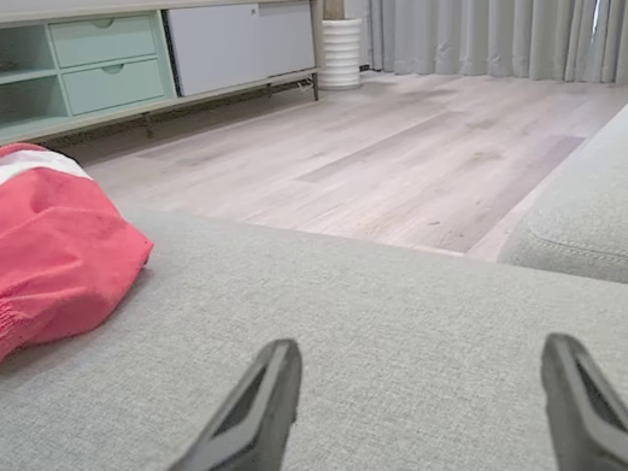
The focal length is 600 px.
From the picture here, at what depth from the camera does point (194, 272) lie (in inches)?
17.53

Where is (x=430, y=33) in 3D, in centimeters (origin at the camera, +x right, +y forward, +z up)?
(75.0, 387.9, 128.3)

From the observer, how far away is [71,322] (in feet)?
1.19

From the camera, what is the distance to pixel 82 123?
219.3 centimetres

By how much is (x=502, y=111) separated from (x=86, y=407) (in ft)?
8.99

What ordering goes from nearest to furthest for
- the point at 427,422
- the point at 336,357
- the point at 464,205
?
the point at 427,422, the point at 336,357, the point at 464,205

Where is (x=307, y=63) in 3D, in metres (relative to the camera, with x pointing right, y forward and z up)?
(-0.017, 3.133, 0.853)

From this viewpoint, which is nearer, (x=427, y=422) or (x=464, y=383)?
(x=427, y=422)

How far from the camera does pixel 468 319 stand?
33.7cm

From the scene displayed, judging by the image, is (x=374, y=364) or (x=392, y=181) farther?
(x=392, y=181)

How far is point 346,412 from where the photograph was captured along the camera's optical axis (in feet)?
0.88

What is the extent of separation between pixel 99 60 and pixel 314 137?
789 mm

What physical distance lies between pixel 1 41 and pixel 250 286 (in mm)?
2166

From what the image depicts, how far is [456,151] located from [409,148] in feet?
0.59

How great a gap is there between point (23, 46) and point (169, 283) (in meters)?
2.03

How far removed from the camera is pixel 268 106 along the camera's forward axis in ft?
10.40

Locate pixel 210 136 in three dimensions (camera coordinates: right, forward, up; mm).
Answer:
(-415, 2618, 399)

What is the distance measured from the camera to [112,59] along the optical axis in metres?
2.28

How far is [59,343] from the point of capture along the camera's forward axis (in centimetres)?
36.3

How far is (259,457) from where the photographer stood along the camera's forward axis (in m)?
0.08

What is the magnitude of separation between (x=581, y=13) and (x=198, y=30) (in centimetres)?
215.5

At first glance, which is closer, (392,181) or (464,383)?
(464,383)

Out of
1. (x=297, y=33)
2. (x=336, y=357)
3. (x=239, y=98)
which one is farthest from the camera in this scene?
(x=239, y=98)
